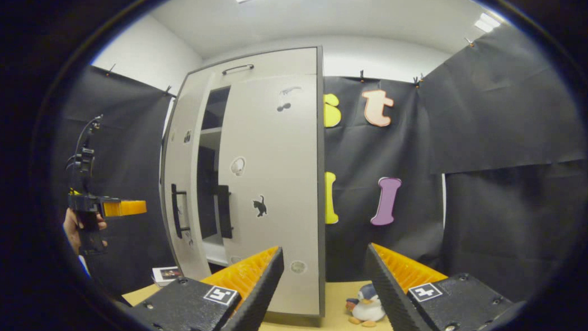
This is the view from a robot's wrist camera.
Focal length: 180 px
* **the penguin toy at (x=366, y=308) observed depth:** 411 mm
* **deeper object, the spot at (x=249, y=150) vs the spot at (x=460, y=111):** The spot at (x=460, y=111)
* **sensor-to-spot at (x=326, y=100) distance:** 942 mm
